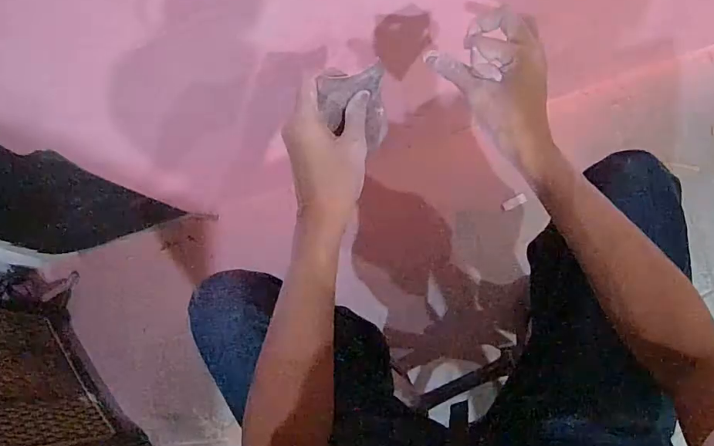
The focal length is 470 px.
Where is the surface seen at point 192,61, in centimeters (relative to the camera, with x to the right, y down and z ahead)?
(-24.9, -23.5, 64.8)

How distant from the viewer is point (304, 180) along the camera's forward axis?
0.435 meters

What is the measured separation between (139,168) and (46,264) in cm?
87.1

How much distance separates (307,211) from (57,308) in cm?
132.3

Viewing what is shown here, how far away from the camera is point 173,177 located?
3.329ft

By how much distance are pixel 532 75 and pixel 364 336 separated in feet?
1.798

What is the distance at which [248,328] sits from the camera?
19.63 inches

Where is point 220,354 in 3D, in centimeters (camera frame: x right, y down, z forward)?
(-15.0, 14.9, 49.9)

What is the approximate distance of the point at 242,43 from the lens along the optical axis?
0.648 metres

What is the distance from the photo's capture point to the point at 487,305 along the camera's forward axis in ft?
3.544

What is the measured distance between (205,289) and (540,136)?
15.76 inches

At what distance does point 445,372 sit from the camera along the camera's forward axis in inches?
41.84

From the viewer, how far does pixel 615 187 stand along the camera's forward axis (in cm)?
45.5

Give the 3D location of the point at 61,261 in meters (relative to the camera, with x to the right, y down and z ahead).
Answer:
(-1.035, 0.175, 1.438)

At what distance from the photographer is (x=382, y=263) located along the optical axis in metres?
1.143

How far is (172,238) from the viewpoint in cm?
126.9
